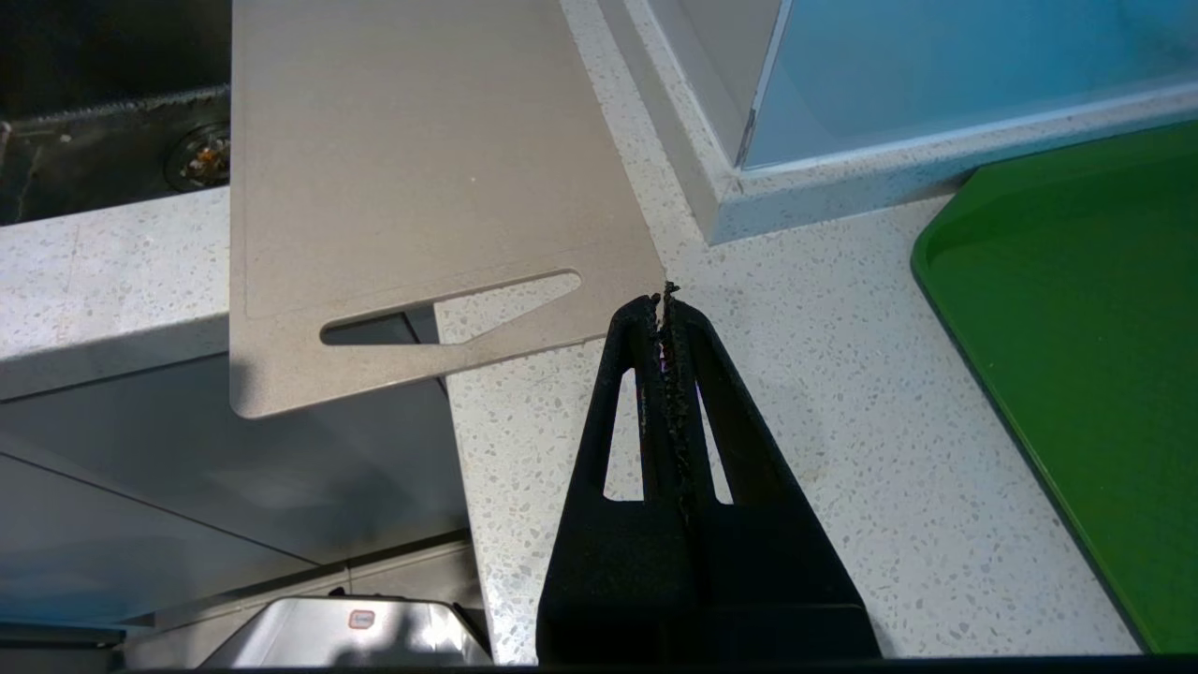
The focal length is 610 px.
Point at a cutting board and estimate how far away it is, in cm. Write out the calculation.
Position in the image: (430, 181)
Endpoints: (231, 208), (638, 208)
Apparent size = 638 - 231 = 407 px
Physical size ≈ 26.2 cm
Depth = focal length * physical size / apparent size = 610 * 26.2 / 407 = 39.3 cm
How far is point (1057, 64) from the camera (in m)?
0.336
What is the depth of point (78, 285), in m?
0.368
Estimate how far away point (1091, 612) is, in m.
0.279
